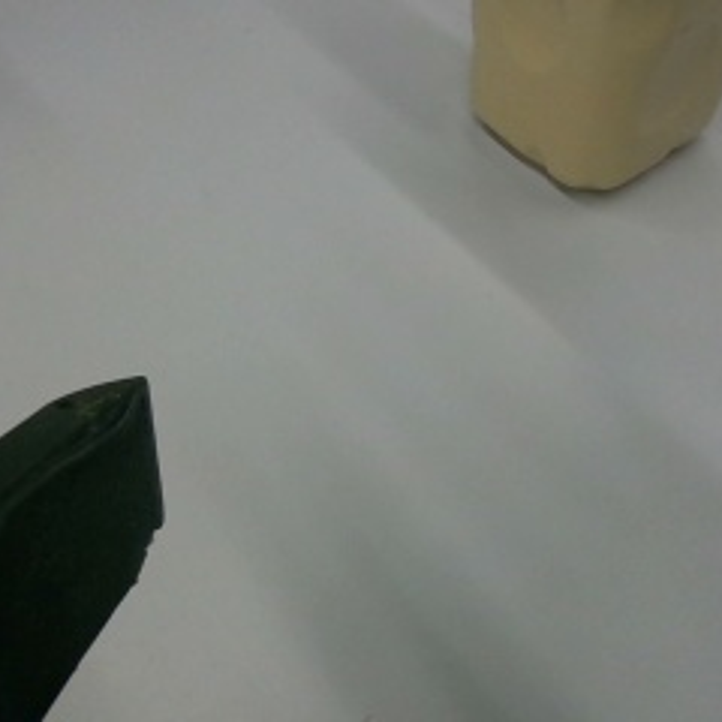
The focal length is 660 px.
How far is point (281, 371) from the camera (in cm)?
22.0
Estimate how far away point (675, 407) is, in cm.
21.0
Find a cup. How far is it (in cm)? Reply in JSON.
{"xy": [603, 79], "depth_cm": 20.7}
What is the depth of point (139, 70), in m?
0.31
